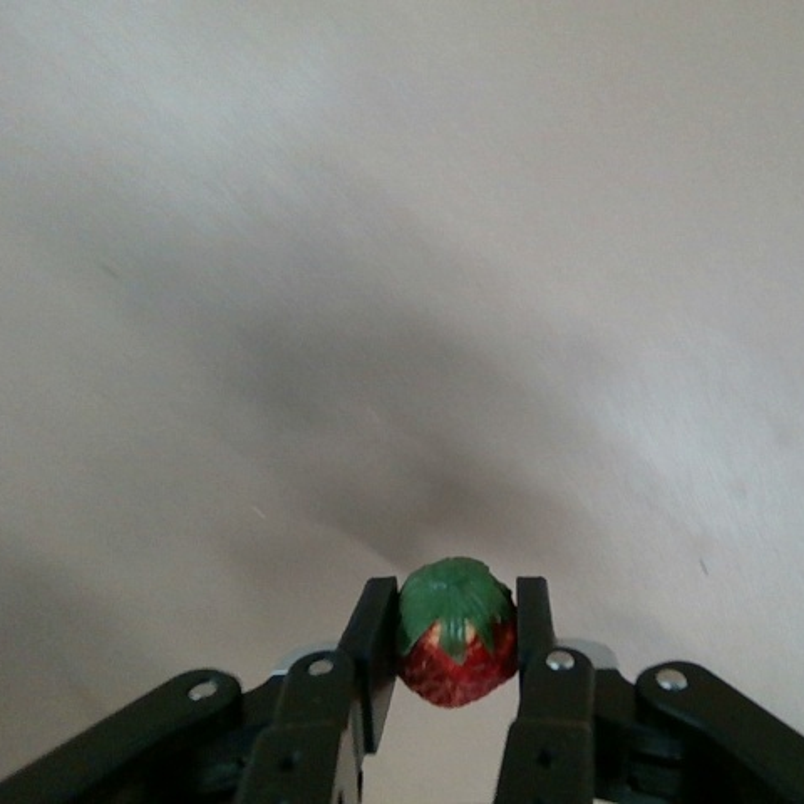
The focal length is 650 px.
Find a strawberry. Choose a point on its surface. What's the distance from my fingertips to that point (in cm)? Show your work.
Where the fingertips would meet: at (459, 640), depth: about 16.4 cm
Strawberry: at (458, 612), depth: about 13.7 cm
Forward = object depth - fingertip depth = 13.7 - 16.4 = -2.7 cm
Right of the fingertips: about 0.2 cm
Down from the fingertips: about -1.6 cm
Total distance = sqrt(forward^2 + right^2 + down^2) = sqrt((-2.7)^2 + 0.2^2 + (-1.6)^2) = 3.1 cm
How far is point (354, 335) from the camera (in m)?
0.222
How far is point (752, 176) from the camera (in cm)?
21.2
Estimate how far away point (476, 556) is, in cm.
21.9
